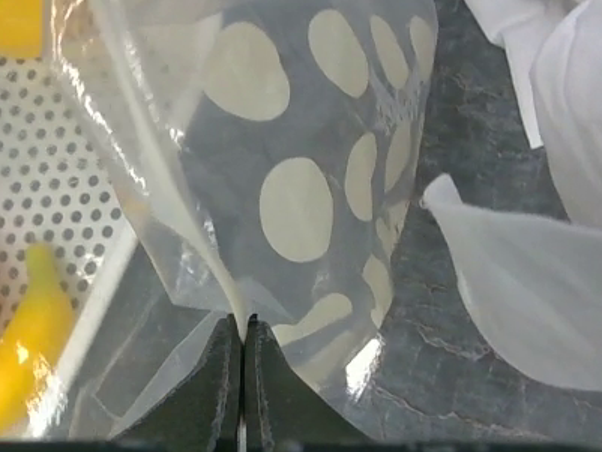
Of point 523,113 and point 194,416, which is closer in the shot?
point 194,416

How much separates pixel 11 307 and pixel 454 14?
0.998 feet

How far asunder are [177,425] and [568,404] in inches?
12.28

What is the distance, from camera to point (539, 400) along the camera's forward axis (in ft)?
1.097

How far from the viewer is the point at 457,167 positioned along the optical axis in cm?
34.3

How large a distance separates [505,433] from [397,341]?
7.9 centimetres

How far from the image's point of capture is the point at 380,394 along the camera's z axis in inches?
13.23

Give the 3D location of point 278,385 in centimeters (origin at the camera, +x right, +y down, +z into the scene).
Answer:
(-0.4, 2.7, 9.8)

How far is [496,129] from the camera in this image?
13.56 inches

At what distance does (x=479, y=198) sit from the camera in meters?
0.342

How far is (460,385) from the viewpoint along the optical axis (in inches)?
13.22

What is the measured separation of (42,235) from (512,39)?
0.291m

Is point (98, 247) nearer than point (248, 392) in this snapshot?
No

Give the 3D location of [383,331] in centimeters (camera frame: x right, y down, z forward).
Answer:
(4.7, 6.0, 33.9)

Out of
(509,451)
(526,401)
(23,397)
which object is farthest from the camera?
(526,401)

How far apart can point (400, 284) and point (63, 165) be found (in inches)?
8.42

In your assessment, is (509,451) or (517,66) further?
(517,66)

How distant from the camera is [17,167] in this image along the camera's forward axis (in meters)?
0.347

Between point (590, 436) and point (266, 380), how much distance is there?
0.301 metres

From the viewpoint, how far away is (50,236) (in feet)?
1.136

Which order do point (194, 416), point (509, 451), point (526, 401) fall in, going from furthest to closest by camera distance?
point (526, 401)
point (194, 416)
point (509, 451)

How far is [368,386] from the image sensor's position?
1.104ft

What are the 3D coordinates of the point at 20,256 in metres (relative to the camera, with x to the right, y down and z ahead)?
(-0.170, 0.018, 0.343)
